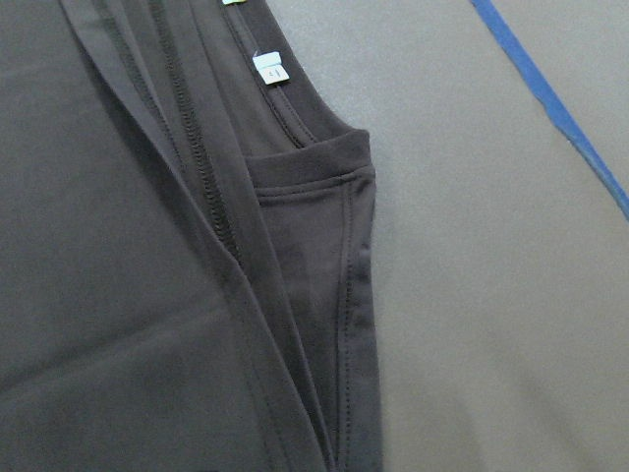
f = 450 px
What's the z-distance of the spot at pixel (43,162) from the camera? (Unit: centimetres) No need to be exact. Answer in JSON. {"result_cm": 21}
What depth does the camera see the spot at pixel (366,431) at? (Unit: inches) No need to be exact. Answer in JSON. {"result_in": 7}
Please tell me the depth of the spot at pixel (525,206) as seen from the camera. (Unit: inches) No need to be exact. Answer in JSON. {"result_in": 8}
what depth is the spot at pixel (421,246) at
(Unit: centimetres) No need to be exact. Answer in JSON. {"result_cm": 19}
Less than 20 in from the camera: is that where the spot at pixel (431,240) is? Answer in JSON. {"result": true}
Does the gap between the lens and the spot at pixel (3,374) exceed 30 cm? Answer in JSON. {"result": false}
